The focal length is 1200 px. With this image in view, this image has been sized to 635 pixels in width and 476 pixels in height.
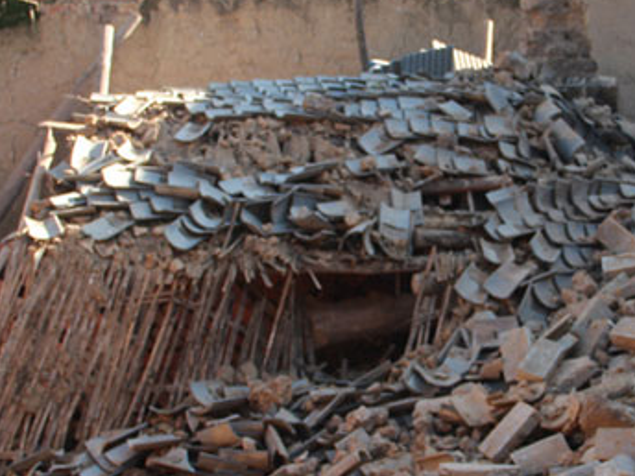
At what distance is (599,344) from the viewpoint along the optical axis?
627cm

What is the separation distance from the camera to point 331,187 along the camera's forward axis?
7.95 m

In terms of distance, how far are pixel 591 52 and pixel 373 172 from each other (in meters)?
3.26

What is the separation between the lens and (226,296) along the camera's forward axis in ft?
24.3

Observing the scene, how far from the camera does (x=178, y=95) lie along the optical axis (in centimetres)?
922

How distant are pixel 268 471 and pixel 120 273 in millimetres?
1616

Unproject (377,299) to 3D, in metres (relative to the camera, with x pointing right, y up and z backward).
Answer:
(0.40, -0.41, -7.93)

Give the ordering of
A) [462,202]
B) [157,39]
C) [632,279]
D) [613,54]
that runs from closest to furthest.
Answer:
1. [632,279]
2. [462,202]
3. [613,54]
4. [157,39]

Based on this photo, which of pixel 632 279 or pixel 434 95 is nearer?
pixel 632 279

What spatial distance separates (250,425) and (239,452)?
0.23 m

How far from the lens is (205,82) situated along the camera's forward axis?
12.5 meters

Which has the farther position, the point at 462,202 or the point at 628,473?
the point at 462,202

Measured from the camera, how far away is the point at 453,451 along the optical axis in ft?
19.3

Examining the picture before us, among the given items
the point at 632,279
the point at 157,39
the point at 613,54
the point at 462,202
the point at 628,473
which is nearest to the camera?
the point at 628,473

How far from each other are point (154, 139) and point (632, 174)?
11.2ft

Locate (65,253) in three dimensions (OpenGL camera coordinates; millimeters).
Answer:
(-1495, -99, -7436)

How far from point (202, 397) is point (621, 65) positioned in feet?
17.1

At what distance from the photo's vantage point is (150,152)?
27.5 ft

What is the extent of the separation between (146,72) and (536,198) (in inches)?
214

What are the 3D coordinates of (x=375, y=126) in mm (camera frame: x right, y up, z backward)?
(418, 786, -8545)

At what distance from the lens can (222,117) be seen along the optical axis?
8572 millimetres

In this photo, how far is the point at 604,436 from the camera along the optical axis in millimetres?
5196
